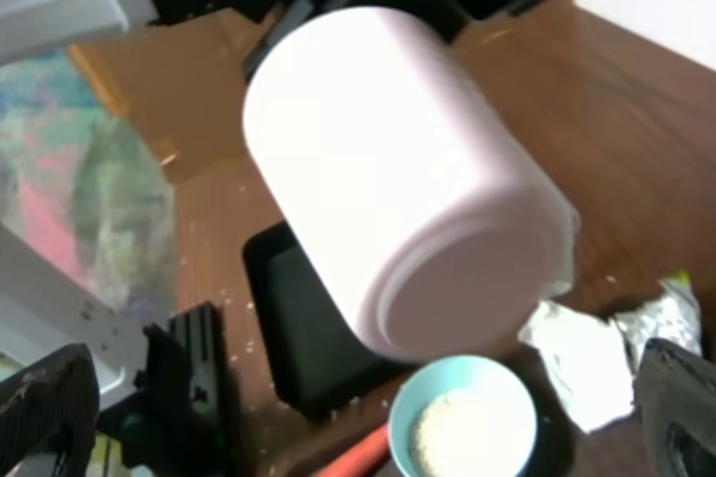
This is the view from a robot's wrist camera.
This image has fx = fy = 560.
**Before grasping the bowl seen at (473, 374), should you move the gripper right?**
Yes.

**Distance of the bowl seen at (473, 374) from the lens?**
48.4 centimeters.

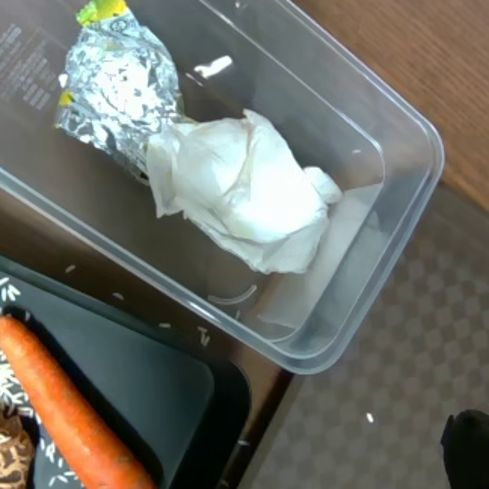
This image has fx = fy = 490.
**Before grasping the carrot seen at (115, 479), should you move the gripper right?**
No.

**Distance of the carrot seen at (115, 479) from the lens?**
25.2 centimeters.

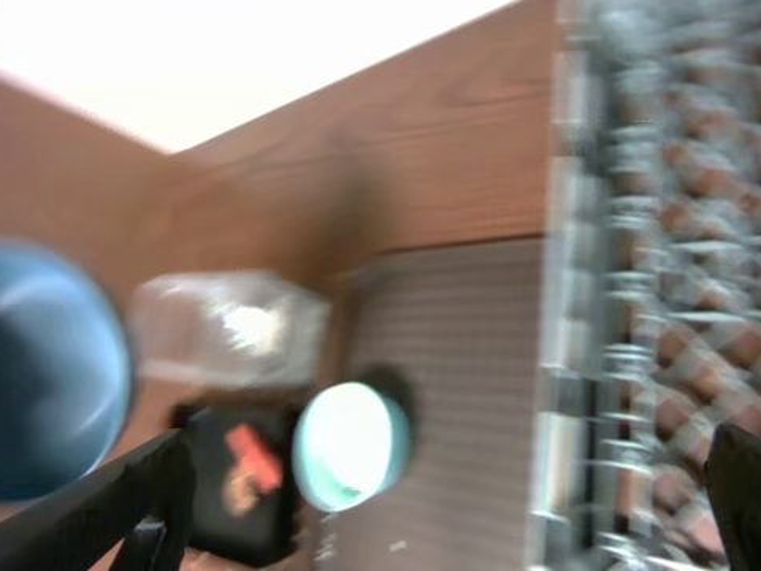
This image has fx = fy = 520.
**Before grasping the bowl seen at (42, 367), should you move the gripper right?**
No.

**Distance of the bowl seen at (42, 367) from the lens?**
39.5 centimeters.

